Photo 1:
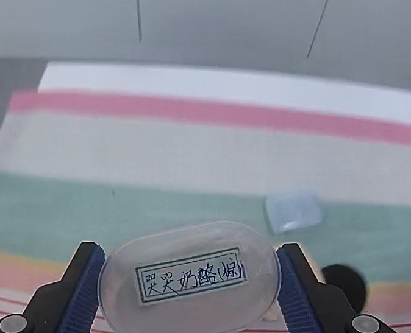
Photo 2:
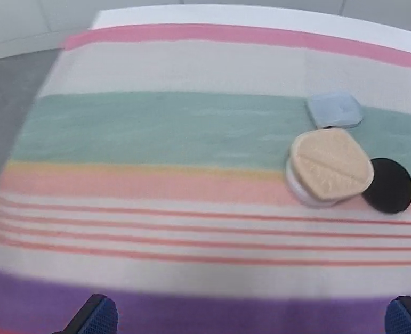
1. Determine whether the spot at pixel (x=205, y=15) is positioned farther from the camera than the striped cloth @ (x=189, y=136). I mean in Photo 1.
Yep.
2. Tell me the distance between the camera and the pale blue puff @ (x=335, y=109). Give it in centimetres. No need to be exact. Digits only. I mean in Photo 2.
30
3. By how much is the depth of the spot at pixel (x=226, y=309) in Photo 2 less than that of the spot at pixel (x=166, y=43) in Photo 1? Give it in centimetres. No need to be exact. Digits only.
75
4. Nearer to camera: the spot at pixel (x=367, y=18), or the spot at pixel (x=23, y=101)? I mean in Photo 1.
spot at pixel (x=23, y=101)
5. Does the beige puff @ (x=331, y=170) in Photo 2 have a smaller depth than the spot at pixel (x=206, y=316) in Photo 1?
Nope.
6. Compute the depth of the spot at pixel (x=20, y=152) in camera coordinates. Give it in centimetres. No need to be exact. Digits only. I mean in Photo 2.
31
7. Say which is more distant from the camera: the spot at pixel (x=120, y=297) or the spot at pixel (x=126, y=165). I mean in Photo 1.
spot at pixel (x=126, y=165)
